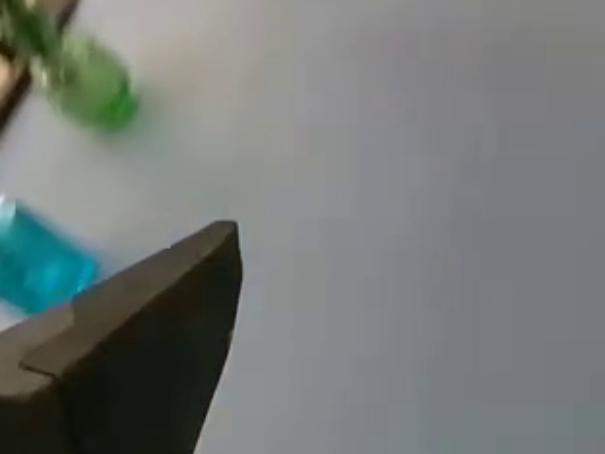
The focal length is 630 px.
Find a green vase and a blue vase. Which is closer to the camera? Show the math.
Green vase: pixel (84, 80), depth ≈ 56.2 cm
Blue vase: pixel (6, 255), depth ≈ 41.9 cm
Depths: 41.9 < 56.2
Answer: blue vase
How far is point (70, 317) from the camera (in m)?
0.07
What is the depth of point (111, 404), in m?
0.07
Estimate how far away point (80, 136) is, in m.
0.59
